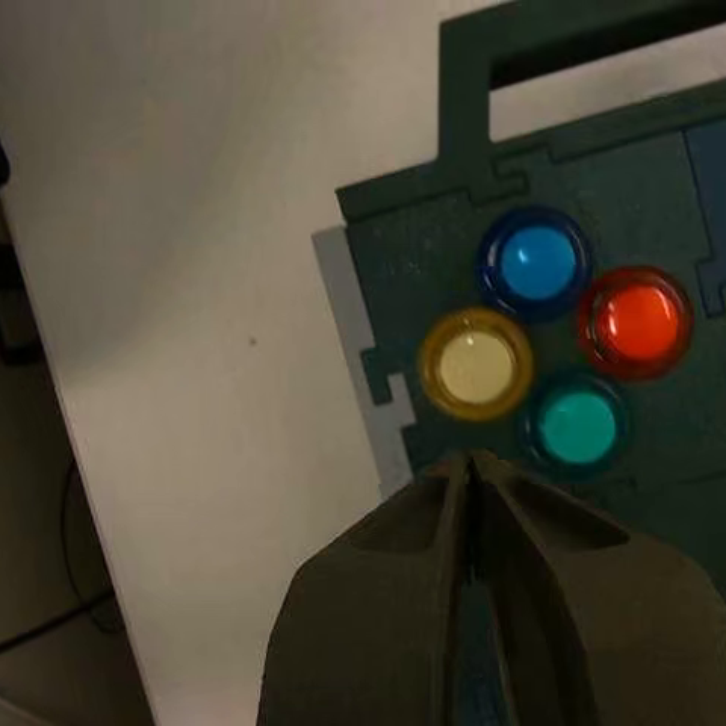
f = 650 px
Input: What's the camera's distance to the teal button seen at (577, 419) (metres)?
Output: 0.180 metres
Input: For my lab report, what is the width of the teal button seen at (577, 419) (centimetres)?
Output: 2.1 centimetres
